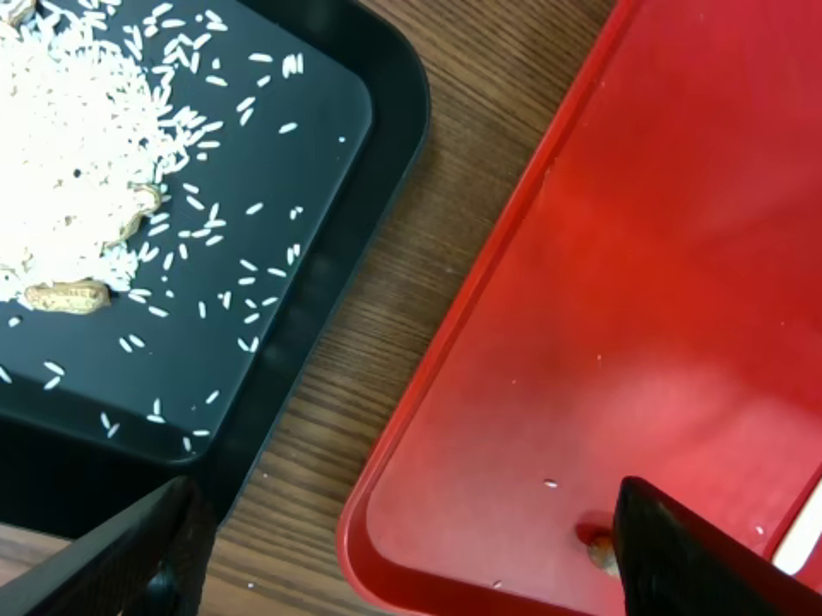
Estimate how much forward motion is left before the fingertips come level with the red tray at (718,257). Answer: 6.5 in
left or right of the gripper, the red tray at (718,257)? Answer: right
